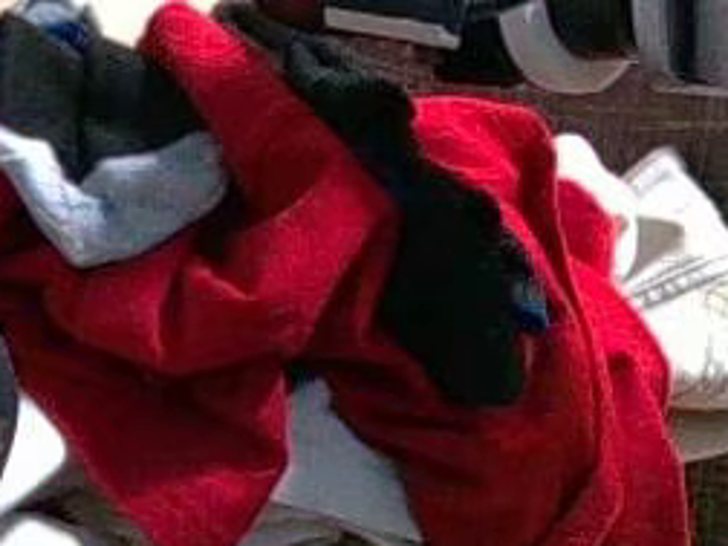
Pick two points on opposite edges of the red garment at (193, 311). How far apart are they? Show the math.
Actual size ≈ 13.0 cm
Endpoints: (124, 506), (276, 79)
Size in the image = √((276 − 124)² + (506 − 79)²) = 453 px
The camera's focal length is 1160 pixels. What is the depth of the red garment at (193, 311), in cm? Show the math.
Distance from the camera = focal length × actual size / size in the image = 1160 × 13.0 / 453 = 33.3 cm
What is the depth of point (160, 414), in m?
0.312
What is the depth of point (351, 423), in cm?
32.1
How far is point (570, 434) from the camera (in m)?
0.322
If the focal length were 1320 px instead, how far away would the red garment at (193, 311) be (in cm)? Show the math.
Distance from the camera = focal length × actual size / size in the image = 1320 × 13.0 / 453 = 37.9 cm
